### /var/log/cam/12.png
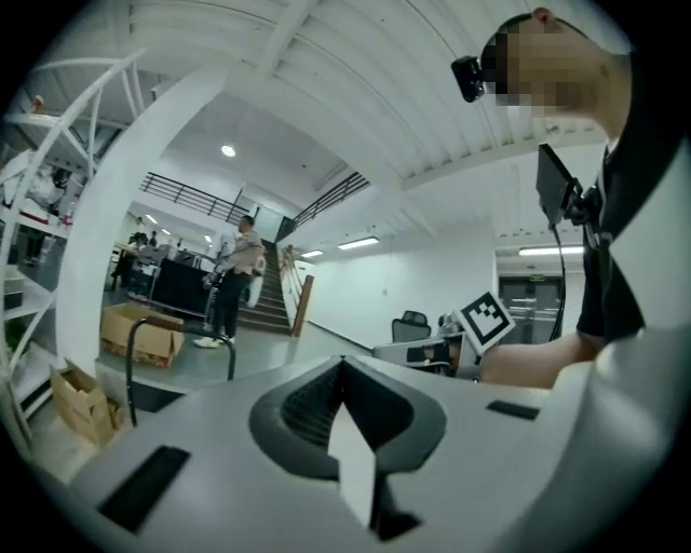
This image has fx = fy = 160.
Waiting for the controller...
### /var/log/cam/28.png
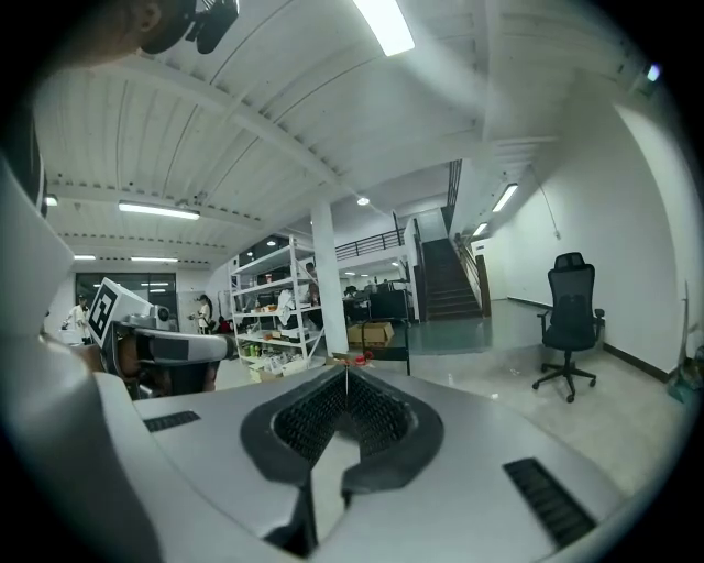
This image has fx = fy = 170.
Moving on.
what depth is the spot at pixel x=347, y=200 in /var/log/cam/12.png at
Its depth is about 3.03m.
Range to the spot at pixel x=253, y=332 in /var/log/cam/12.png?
I'd estimate 2.55m.
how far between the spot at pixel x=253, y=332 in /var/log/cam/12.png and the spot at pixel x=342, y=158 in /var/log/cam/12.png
Around 2.93m.
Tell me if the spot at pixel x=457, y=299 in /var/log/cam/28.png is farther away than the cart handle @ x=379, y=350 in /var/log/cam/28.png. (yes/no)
yes
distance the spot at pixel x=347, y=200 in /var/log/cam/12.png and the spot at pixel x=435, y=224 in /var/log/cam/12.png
My estimate is 1.73m.
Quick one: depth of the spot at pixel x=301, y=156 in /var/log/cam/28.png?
The camera is 1.56m from the spot at pixel x=301, y=156 in /var/log/cam/28.png.
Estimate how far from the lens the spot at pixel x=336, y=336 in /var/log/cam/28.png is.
Estimated at 2.30m.
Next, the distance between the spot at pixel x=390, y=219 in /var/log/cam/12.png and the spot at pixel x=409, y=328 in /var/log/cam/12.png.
Close to 2.08m.
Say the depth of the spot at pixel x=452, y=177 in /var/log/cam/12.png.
1.45m from the camera.
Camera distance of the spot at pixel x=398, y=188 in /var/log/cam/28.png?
The spot at pixel x=398, y=188 in /var/log/cam/28.png sits about 6.84m away.
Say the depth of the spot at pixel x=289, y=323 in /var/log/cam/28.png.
The depth is 2.18m.
